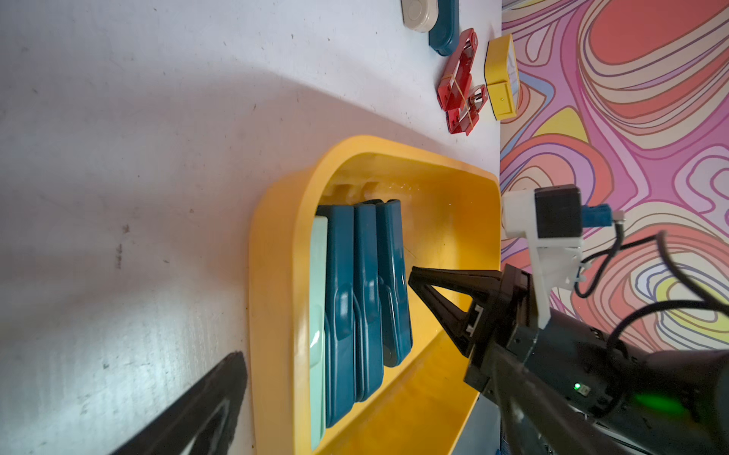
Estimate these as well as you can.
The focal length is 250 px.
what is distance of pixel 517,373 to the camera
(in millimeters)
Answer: Approximately 81 mm.
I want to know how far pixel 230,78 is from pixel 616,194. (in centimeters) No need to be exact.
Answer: Approximately 77 cm.
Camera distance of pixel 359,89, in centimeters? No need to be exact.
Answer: Approximately 22 cm.
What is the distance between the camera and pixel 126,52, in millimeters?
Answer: Approximately 108 mm.
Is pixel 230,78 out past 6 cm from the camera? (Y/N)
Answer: Y.
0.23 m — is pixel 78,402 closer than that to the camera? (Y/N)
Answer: Y.
